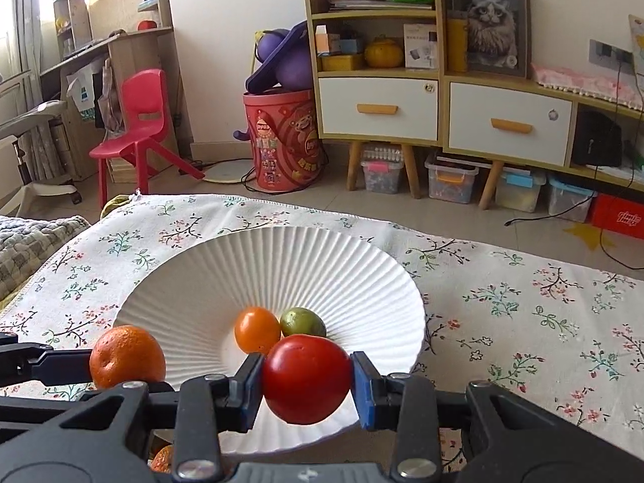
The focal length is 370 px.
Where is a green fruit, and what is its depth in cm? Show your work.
Location: (296, 321)
Opposite edges: (279, 321), (323, 322)
Size in pixels = √((323 − 279)² + (322 − 321)²) = 44 px
True size ≈ 2.9 cm
Distance from the camera = focal length × true size / size in pixels = 370 × 2.9 / 44 = 24.4 cm
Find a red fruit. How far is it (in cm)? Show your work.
Location: (307, 373)
Opposite edges: (299, 424), (314, 336)
Size in pixels = √((314 − 299)² + (424 − 336)²) = 89 px
True size ≈ 3.1 cm
Distance from the camera = focal length × true size / size in pixels = 370 × 3.1 / 89 = 12.9 cm
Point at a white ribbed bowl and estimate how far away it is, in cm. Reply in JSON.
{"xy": [369, 303], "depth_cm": 25.6}
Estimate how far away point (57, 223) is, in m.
0.434
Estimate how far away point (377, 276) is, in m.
0.267
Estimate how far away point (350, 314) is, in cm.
25.8
